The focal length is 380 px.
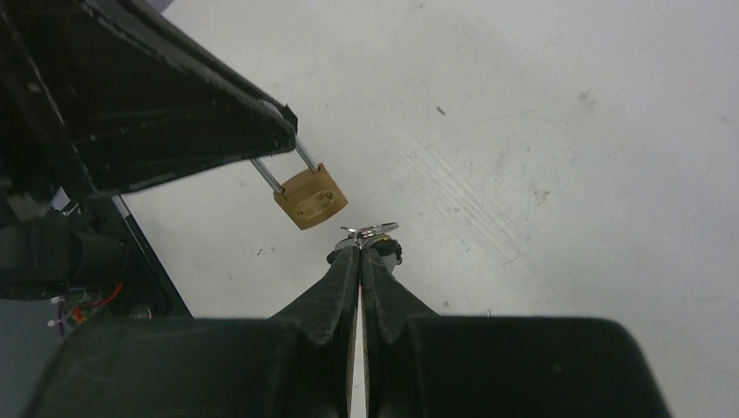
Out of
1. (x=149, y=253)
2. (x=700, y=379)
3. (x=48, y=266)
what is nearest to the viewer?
(x=700, y=379)

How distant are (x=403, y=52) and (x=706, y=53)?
26.3 centimetres

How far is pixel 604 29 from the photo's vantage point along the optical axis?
34.2cm

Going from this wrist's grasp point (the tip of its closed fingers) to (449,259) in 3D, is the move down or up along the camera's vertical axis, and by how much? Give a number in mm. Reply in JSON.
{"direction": "down", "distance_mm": 28}

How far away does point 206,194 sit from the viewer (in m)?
0.44

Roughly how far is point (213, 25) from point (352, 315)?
1.692 ft

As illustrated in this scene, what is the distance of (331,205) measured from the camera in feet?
0.67

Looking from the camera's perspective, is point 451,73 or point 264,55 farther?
point 264,55

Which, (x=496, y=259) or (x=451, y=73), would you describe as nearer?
(x=496, y=259)

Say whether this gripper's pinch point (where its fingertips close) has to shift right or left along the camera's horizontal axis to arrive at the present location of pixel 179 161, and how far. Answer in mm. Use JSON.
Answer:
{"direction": "left", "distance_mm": 74}

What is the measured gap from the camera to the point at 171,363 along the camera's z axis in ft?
0.10

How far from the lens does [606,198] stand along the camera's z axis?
318 mm

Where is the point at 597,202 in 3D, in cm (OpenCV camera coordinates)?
(19.6, -0.5, 32.0)

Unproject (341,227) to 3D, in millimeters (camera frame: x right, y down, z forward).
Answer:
(-26, 19, 381)

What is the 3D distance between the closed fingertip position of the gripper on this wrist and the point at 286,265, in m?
0.26

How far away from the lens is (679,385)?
282 millimetres

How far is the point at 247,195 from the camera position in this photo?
42.3 centimetres

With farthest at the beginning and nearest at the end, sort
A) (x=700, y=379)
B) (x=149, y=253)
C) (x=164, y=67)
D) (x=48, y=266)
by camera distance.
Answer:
1. (x=149, y=253)
2. (x=48, y=266)
3. (x=700, y=379)
4. (x=164, y=67)

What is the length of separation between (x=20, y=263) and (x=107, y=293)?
0.12 meters

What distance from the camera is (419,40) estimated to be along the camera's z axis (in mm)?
394

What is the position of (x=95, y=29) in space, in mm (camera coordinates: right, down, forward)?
(-83, -55, 114)

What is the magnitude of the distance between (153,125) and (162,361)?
0.445 feet

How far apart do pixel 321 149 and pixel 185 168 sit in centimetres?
25.4

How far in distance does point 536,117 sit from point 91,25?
33.5 centimetres

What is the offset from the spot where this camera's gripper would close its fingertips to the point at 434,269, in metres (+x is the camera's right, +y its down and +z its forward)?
(0.065, 0.038, 0.200)

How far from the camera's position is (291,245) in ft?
1.30

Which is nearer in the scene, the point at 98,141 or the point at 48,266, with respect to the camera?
the point at 98,141
